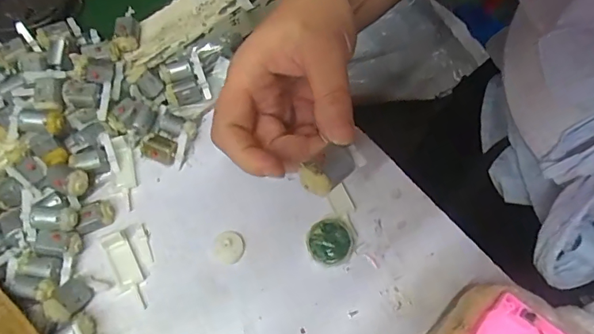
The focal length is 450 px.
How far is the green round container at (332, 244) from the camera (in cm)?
33.0
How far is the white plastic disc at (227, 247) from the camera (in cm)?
33.5
